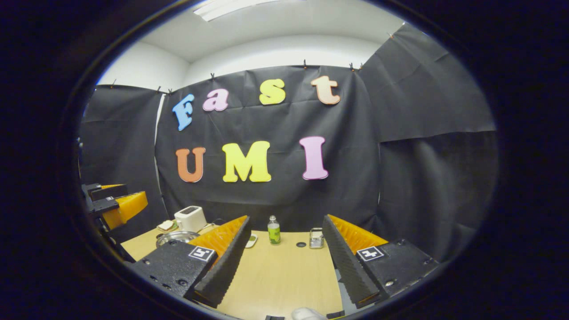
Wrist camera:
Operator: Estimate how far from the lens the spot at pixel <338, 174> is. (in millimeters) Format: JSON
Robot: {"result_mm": 909}
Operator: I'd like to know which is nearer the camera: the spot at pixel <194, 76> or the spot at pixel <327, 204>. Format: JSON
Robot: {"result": "spot at pixel <327, 204>"}
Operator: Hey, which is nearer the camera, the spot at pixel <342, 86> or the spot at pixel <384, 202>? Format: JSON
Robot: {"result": "spot at pixel <384, 202>"}
